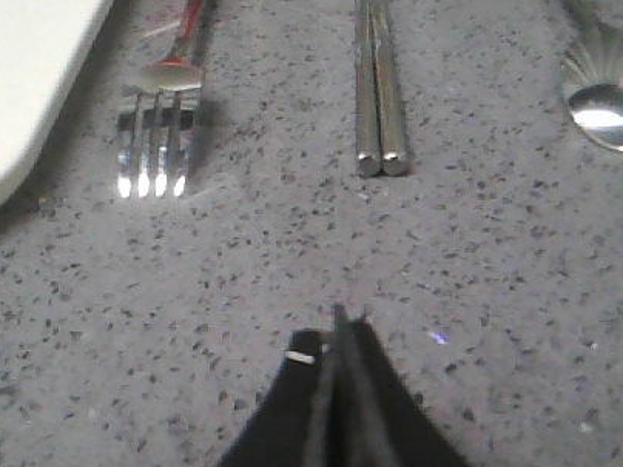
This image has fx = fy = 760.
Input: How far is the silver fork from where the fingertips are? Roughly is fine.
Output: 13 cm
